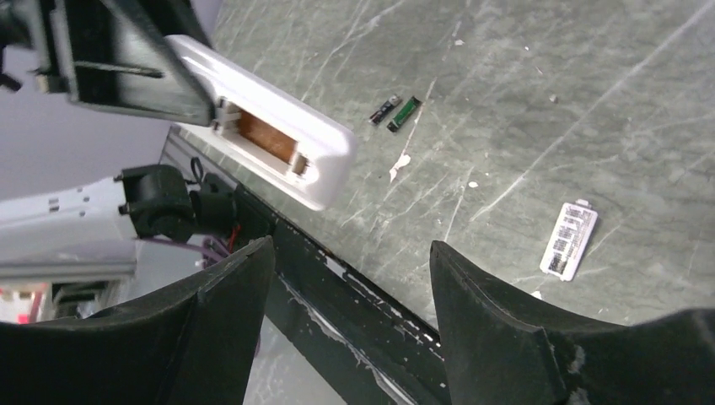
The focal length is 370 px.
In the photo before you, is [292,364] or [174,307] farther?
[292,364]

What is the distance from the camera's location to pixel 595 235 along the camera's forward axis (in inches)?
10.50

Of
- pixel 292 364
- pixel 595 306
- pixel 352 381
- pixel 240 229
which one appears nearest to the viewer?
pixel 595 306

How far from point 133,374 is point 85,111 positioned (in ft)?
2.365

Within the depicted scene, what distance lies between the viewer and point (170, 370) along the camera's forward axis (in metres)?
0.071

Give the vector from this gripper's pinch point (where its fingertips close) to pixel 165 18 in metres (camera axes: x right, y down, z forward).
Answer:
(-0.112, -0.127, 0.066)

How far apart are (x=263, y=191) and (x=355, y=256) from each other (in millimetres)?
191

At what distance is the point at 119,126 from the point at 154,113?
0.567 metres

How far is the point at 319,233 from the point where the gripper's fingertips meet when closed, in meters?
0.296

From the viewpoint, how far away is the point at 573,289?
27.1cm

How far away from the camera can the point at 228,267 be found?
10.8cm

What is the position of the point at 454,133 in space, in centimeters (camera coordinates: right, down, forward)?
(8.5, -6.4, 34.7)

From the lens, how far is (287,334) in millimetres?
445

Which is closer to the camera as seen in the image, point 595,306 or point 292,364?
point 595,306

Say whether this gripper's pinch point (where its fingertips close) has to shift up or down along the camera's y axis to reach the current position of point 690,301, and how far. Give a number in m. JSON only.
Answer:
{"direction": "down", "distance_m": 0.046}

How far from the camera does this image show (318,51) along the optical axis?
48.1 centimetres

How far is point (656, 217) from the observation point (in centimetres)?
24.6

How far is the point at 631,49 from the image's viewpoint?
267 millimetres

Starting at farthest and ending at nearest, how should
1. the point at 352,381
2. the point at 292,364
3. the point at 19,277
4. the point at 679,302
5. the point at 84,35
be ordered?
the point at 19,277, the point at 292,364, the point at 352,381, the point at 679,302, the point at 84,35

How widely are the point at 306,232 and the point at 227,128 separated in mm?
270

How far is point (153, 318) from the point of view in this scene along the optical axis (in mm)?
69

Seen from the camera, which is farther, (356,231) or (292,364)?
(292,364)

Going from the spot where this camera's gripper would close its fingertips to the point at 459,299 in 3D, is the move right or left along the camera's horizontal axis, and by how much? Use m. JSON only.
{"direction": "right", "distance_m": 0.032}

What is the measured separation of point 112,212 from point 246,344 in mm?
382

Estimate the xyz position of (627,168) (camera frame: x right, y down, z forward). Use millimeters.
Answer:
(189, -23, 260)

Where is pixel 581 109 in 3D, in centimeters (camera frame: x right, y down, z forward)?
(16.9, -7.1, 28.3)

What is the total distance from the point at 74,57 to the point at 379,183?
27.1cm
